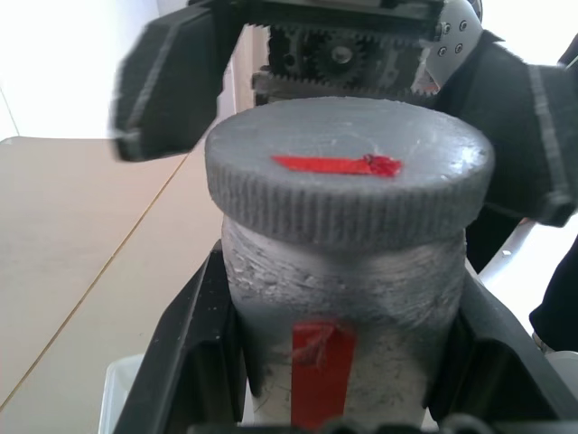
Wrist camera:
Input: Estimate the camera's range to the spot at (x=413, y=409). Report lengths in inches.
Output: 2.7 inches.
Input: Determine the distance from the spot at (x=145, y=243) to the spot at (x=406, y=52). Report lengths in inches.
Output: 15.2 inches.
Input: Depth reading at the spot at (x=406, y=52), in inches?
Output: 3.9 inches.
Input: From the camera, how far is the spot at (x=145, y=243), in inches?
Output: 16.5 inches.
